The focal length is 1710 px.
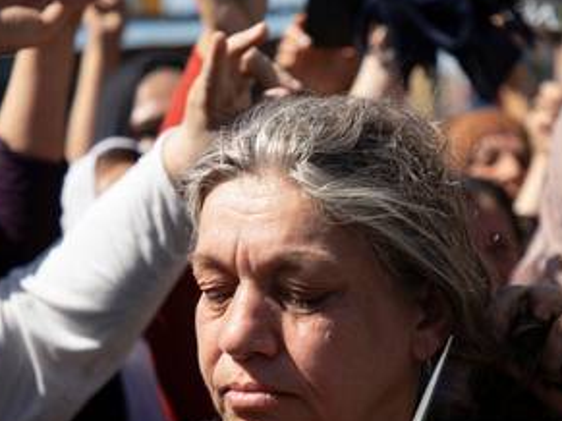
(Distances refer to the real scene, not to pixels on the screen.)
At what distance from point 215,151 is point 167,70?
8.23 ft

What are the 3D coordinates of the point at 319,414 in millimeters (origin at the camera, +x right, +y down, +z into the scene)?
(45, 237, 1985)

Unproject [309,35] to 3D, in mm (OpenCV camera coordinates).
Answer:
(61, -366, 3584)

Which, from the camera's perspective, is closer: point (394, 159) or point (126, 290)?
point (394, 159)

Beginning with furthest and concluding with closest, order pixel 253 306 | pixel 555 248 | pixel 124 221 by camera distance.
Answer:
pixel 555 248
pixel 124 221
pixel 253 306

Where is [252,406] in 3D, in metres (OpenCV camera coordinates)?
(-0.03, 0.23, 1.96)

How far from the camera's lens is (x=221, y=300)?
2040 millimetres

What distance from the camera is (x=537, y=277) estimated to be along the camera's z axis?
338cm

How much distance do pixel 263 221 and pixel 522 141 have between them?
3370mm

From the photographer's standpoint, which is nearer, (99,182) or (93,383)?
(93,383)

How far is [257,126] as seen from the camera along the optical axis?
212cm

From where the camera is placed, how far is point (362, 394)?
6.62 feet

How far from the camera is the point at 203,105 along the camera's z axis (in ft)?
8.94

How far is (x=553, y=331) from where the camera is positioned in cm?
213

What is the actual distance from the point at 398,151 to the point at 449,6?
225 cm

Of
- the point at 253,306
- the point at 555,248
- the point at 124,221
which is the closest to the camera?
the point at 253,306

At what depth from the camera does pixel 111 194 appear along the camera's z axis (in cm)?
284

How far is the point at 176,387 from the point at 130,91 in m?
1.50

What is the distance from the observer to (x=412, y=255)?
2048 mm

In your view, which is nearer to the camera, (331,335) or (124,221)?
(331,335)

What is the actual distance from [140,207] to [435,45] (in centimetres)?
168

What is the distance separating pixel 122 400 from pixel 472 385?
121 cm

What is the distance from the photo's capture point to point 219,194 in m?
2.09
